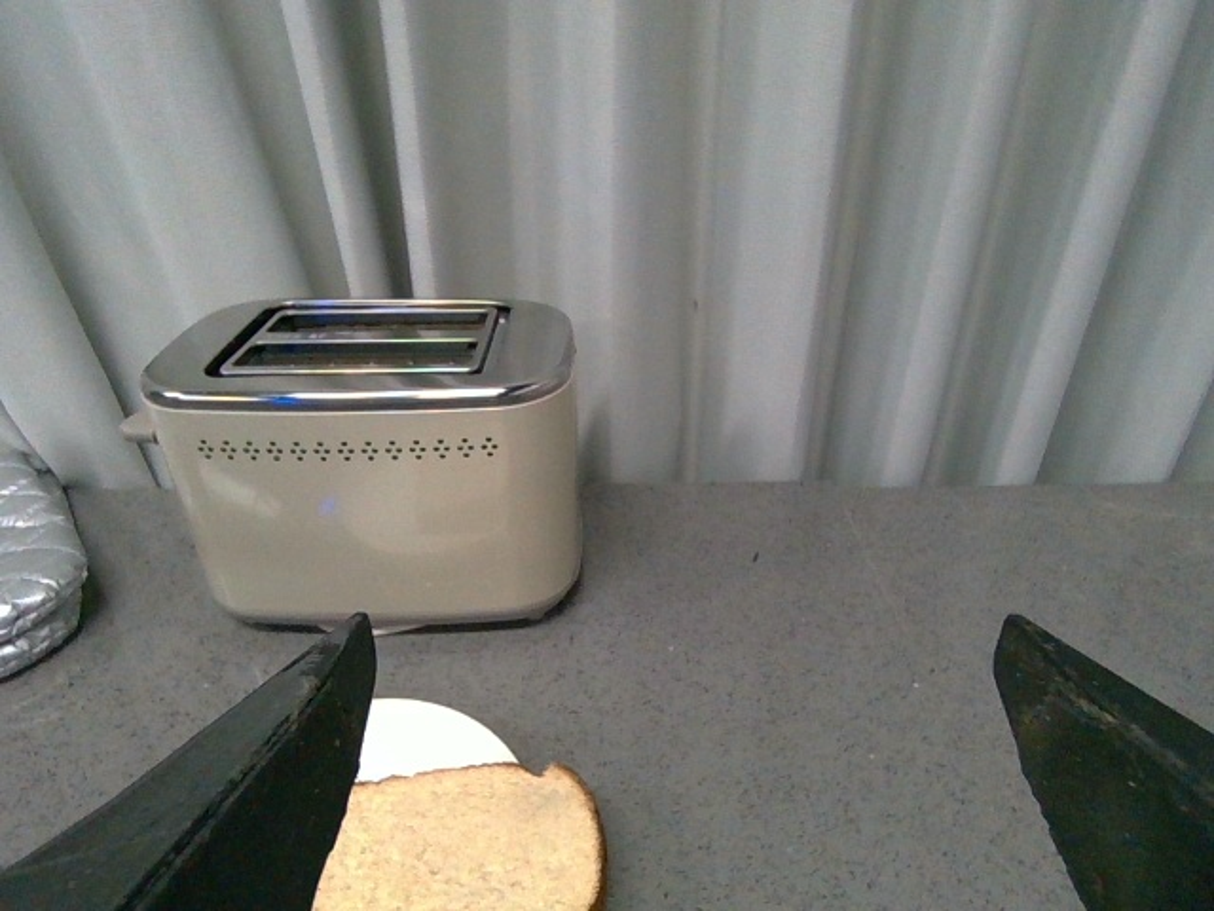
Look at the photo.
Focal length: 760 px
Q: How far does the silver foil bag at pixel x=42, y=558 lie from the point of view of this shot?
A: 512 millimeters
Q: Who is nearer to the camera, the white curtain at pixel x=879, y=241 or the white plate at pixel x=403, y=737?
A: the white plate
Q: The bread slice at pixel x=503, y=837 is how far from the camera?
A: 354 millimeters
